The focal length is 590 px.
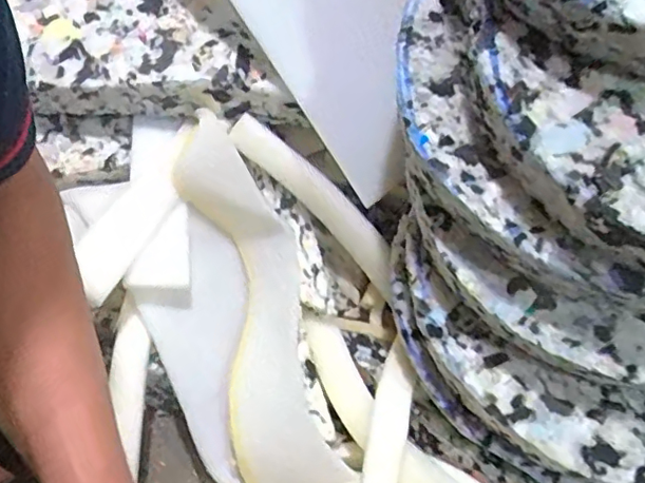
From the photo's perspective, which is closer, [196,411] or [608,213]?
[608,213]

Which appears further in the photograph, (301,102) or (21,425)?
(301,102)

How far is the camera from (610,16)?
0.305 meters

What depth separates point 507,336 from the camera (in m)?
0.398

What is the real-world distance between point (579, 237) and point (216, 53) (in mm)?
325

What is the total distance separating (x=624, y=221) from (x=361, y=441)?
25.3 centimetres

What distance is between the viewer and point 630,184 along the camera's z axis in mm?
318

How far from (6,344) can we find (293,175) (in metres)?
0.274

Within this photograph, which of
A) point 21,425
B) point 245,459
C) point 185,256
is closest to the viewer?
point 21,425

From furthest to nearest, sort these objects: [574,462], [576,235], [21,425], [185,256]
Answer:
[185,256], [574,462], [576,235], [21,425]

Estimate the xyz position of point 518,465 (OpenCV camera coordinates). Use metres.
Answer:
(0.137, 0.158, 0.427)

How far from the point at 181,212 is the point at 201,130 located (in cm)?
7.4

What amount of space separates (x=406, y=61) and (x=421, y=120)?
0.043 meters

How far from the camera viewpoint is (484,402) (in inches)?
15.91

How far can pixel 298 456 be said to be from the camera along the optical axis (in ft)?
1.369

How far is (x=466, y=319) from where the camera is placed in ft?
1.400

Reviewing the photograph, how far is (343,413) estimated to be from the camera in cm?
47.1

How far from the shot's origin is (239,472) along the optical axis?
0.432 m

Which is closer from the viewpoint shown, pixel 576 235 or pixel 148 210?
pixel 576 235

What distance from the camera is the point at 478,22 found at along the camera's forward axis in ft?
1.189

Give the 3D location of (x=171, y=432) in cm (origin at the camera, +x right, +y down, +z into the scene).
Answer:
(-13.2, 16.8, 50.3)

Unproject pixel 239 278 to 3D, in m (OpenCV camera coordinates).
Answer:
(-0.072, 0.032, 0.498)

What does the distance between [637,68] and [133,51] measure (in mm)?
378
